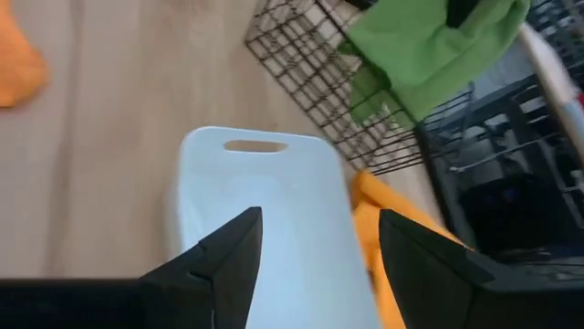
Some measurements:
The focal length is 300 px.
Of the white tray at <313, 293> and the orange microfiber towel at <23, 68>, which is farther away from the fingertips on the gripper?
The orange microfiber towel.
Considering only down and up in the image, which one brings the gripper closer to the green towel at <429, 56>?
Up.
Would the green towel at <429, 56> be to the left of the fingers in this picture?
Nope.
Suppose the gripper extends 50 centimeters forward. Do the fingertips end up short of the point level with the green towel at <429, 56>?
Nope.
